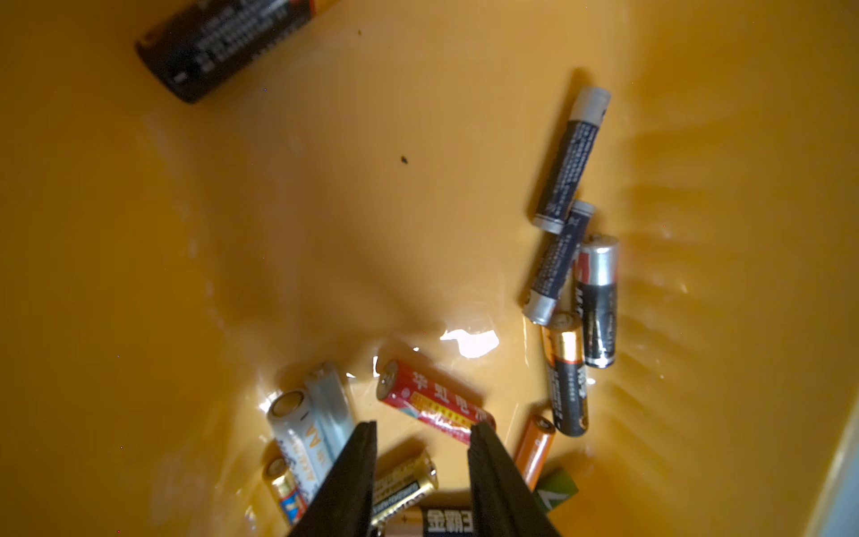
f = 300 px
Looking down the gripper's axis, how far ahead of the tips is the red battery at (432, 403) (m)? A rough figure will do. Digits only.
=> 0.01
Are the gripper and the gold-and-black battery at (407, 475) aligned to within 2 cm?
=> no
